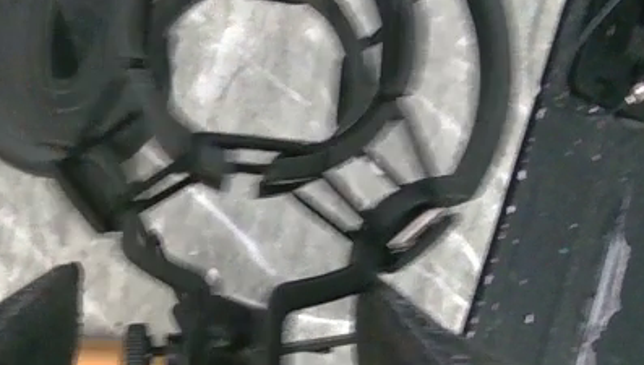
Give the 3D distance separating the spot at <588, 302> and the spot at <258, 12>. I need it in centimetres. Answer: roughly 23.9 cm
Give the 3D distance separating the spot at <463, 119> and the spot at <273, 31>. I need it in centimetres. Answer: roughly 11.6 cm
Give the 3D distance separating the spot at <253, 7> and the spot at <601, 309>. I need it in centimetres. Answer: roughly 25.1 cm
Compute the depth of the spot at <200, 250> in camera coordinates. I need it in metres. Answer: About 0.356 m.
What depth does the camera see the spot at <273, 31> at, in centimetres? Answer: It's roughly 38.7 cm from the lens.
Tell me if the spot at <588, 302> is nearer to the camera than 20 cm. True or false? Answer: False
